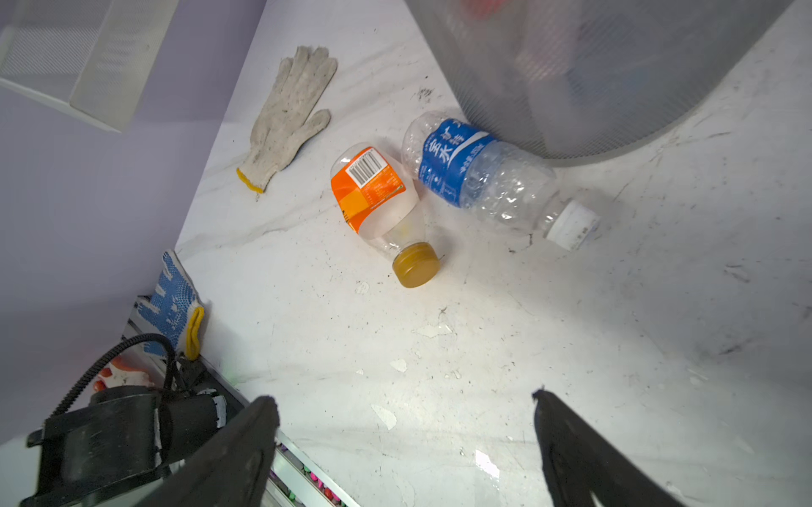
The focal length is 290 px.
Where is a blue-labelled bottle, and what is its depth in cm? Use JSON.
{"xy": [495, 180], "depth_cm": 21.2}
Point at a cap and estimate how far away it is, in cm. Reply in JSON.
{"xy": [415, 266], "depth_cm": 23.9}
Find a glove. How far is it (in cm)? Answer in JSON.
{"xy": [280, 132], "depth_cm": 42.5}
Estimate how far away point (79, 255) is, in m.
0.442
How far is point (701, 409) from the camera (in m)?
0.182
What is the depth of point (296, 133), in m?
0.402
